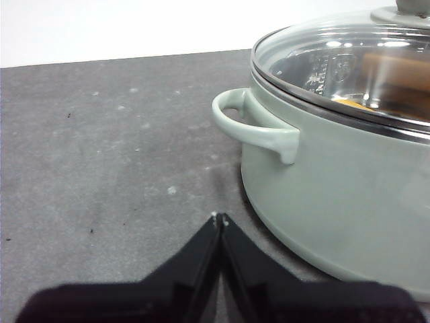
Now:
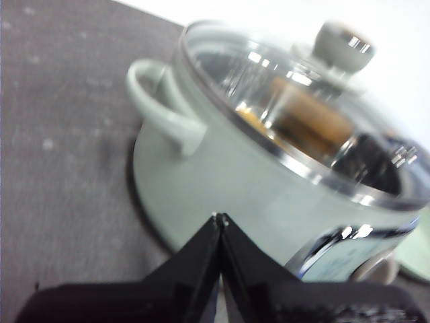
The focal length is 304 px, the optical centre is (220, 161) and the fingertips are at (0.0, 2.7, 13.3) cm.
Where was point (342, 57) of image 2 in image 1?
out of view
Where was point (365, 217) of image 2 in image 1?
out of view
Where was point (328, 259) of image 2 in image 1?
out of view
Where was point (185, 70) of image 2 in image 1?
[262, 85]
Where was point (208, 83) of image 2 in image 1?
[288, 87]
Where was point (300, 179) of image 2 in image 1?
out of view
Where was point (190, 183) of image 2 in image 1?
[303, 190]
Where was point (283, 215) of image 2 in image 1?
[426, 196]
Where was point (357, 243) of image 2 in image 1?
out of view
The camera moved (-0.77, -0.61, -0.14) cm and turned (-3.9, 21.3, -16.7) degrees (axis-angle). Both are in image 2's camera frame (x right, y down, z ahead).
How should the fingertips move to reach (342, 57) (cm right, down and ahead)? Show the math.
Match in image 1: out of view, so can't triangulate
Estimated depth ≈ 22.6 cm
Right of the camera = (x − centre x) × depth / focal length = (342 − 220) × 22.6 / 304 = 9.1 cm
Down from the camera = (y − centre y) × depth / focal length = (57 − 161) × 22.6 / 304 = -7.7 cm
Offset = (right, down, depth) − fingertips = (9.1, -7.7, 22.6) − (0.0, 2.7, 13.3) = (9.1, -10.4, 9.3) cm
If I closed now, would that point be between the fingertips? no
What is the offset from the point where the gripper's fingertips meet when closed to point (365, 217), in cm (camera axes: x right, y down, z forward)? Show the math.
Match in image 1: out of view, so can't triangulate
Estimated depth ≈ 18.1 cm
Right of the camera = (x − centre x) × depth / focal length = (365 − 220) × 18.1 / 304 = 8.6 cm
Down from the camera = (y − centre y) × depth / focal length = (217 − 161) × 18.1 / 304 = 3.3 cm
Offset = (right, down, depth) − fingertips = (8.6, 3.3, 18.1) − (0.0, 2.7, 13.3) = (8.6, 0.6, 4.8) cm
If I closed now, would that point be between the fingertips? no
